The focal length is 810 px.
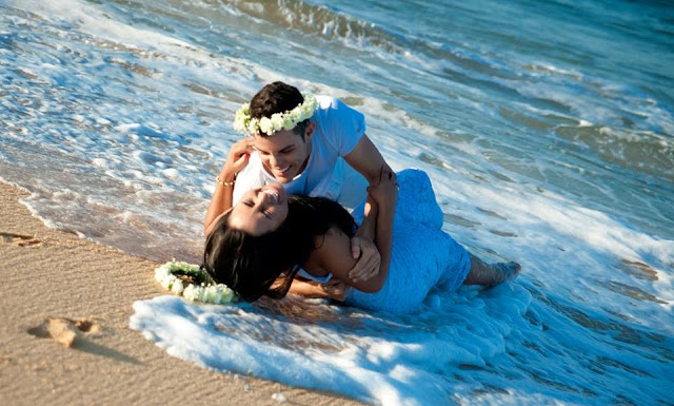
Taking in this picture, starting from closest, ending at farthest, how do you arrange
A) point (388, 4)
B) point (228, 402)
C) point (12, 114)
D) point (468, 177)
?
point (228, 402), point (12, 114), point (468, 177), point (388, 4)

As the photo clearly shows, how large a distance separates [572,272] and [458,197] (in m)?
1.43

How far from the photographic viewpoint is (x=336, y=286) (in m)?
4.44

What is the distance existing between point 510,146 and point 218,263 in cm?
679

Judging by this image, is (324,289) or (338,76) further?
(338,76)

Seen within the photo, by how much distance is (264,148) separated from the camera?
168 inches

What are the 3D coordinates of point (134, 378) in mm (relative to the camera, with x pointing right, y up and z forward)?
(-798, -688, 3174)

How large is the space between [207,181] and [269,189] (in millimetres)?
2105

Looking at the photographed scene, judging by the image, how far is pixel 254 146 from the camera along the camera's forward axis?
4.39 meters

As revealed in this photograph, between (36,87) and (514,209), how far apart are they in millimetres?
4403

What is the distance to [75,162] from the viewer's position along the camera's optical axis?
5.51 metres

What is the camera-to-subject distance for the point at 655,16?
23.0 m

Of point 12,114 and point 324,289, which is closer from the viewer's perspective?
point 324,289

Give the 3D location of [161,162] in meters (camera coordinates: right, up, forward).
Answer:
(-1.32, 0.30, 6.07)

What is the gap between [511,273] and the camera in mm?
5574

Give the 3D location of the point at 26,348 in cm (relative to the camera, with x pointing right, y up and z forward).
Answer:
(-120, -56, 312)

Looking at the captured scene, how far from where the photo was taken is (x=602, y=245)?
712 cm

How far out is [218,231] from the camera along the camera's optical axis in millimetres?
3932

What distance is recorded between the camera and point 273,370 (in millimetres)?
3500

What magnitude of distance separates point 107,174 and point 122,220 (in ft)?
2.62

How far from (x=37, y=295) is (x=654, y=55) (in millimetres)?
18039

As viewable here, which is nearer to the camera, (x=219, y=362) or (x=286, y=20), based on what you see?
(x=219, y=362)

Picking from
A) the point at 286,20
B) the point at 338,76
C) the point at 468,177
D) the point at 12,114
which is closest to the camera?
the point at 12,114
